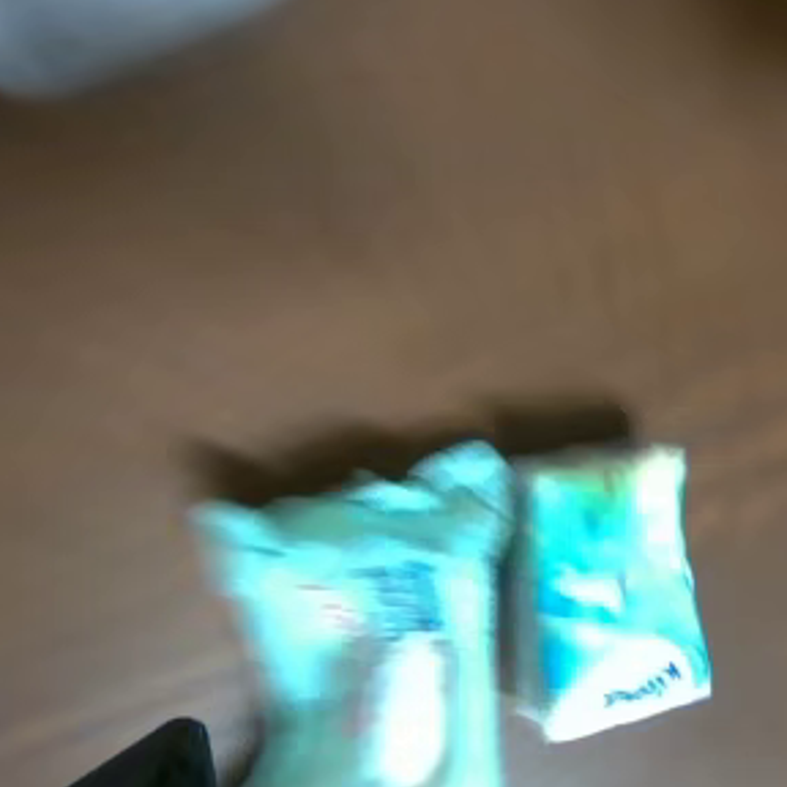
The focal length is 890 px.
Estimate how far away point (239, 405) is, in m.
0.228
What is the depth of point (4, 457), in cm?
20.8
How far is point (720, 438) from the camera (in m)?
0.287
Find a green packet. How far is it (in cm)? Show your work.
Position in the image: (610, 654)
Edges: (583, 455), (617, 726)
Size in the image = √((617 − 583)² + (726 − 455)²) = 273 px
Actual size ≈ 7.3 cm
Distance from the camera = focal length × actual size ÷ size in the image = 890 × 7.3 ÷ 273 = 23.8 cm
